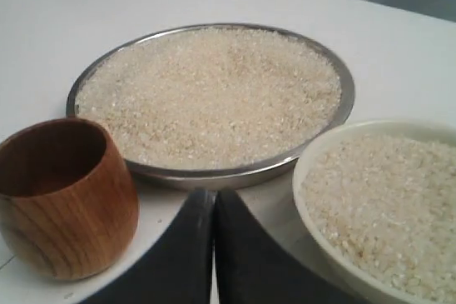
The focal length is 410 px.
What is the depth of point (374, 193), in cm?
22.4
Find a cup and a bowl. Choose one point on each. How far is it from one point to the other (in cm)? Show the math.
Cup: at (58, 193), depth ≈ 19.4 cm
Bowl: at (333, 262), depth ≈ 19.7 cm
Offset in the image plane ≈ 13.4 cm
Depth offset = 19.7 - 19.4 = 0.3 cm
Total distance = sqrt(offset in the image plane^2 + depth offset^2) = sqrt(13.4^2 + 0.3^2) = 13.4 cm
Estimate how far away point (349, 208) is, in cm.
21.5
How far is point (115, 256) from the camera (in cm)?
23.3
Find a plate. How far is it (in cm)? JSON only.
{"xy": [340, 116], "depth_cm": 29.8}
